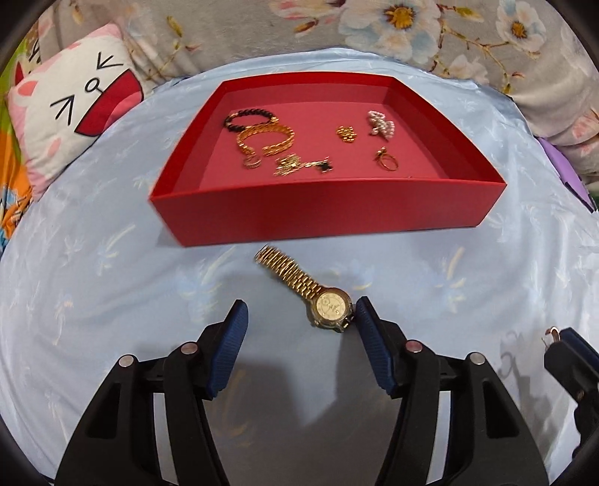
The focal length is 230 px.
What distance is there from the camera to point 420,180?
0.366 ft

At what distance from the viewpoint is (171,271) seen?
0.138 m

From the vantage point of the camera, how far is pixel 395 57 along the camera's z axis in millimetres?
355

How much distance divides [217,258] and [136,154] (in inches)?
9.20

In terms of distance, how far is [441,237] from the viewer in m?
0.149

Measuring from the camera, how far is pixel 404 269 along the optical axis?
13.6 centimetres

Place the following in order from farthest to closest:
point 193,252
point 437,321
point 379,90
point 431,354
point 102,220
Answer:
point 379,90
point 102,220
point 193,252
point 437,321
point 431,354

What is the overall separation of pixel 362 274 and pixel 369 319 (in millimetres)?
43

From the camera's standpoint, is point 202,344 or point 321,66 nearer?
point 202,344

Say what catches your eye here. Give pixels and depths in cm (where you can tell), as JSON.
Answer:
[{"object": "cat-face pillow", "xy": [75, 112]}, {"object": "gold chain bracelet", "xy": [265, 140]}, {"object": "black bead bracelet", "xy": [247, 119]}, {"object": "gold watch", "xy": [329, 310], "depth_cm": 11.5}, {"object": "red box", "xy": [325, 209], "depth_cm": 12.8}, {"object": "ring", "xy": [387, 160]}]

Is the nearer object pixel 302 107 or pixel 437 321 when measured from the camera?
pixel 437 321

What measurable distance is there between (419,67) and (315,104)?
0.345 meters

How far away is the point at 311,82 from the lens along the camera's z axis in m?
0.258

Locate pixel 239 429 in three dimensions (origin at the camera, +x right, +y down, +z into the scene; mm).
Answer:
(-31, 95, 86)

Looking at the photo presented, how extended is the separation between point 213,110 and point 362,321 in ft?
0.822

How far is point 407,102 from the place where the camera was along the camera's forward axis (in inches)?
9.07

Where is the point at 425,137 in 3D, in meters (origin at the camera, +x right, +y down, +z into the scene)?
(0.142, -0.120, 0.213)

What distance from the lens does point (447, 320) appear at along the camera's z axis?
4.49 inches
